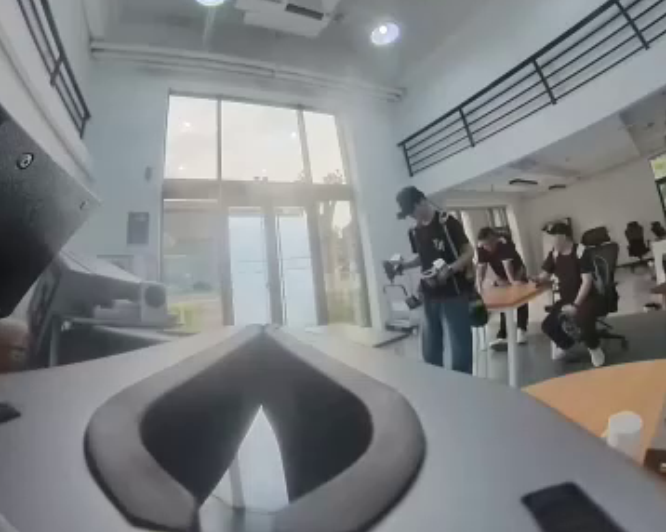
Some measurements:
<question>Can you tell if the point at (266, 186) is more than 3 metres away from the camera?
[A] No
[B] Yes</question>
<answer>B</answer>
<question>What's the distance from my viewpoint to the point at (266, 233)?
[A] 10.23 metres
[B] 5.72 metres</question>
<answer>B</answer>
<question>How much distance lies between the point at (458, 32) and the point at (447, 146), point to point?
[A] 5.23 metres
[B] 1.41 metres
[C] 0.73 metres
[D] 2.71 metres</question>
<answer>D</answer>
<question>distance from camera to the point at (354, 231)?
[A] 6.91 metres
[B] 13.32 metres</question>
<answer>A</answer>
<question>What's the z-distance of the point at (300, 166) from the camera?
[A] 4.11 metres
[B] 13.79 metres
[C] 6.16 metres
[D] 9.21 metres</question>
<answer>C</answer>
